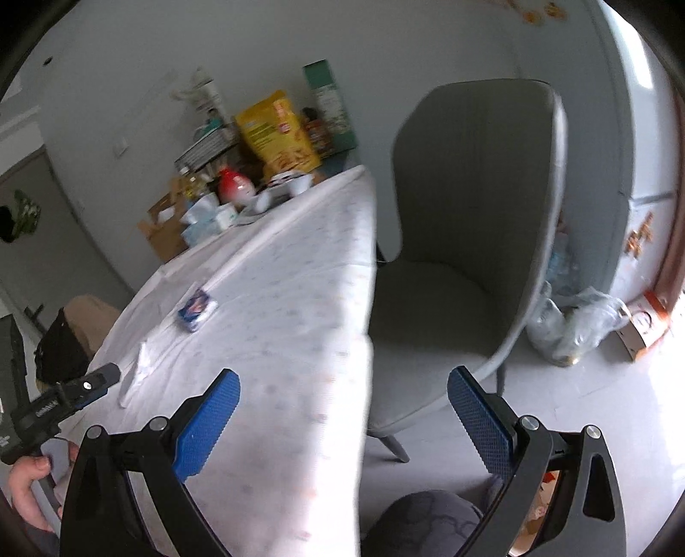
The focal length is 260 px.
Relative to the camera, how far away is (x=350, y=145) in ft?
2.66

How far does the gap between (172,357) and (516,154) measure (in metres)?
0.58

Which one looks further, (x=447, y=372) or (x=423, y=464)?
(x=423, y=464)

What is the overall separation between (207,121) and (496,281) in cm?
108.7

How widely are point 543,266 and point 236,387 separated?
39.4cm

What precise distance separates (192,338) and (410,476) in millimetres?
748

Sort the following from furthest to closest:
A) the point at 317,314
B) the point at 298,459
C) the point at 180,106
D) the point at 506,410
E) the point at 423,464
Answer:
the point at 180,106, the point at 423,464, the point at 317,314, the point at 298,459, the point at 506,410

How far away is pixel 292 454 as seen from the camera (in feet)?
0.50

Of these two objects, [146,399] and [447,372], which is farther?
[447,372]

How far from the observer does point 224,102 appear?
75.0 centimetres

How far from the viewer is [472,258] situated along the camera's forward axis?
561 mm

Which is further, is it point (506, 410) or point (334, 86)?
point (334, 86)

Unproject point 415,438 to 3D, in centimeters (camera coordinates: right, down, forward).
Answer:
(23.9, 47.7, 75.0)

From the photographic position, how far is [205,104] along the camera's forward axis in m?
0.69

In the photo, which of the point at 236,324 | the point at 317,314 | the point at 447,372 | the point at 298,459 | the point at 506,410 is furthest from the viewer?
the point at 447,372

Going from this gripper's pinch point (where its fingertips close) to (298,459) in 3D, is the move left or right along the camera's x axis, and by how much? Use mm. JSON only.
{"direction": "left", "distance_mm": 31}

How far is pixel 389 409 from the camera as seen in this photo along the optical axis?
44.6 cm

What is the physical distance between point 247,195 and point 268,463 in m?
0.72

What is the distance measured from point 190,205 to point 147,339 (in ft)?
1.68

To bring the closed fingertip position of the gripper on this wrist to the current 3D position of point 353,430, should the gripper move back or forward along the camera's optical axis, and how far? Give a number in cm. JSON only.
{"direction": "forward", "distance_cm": 4.6}

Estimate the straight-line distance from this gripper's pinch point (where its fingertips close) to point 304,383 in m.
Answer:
0.08

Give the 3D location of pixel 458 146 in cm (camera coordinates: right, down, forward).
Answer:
(24.5, -31.2, 45.4)

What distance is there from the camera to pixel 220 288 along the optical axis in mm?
375

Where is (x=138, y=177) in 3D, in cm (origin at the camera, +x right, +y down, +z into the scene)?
(-106.5, -60.5, 95.6)

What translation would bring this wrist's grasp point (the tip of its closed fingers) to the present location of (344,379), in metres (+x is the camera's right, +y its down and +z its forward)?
(0.000, 0.030, 0.066)

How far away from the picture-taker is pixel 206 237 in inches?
23.39

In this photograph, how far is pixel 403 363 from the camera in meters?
0.50
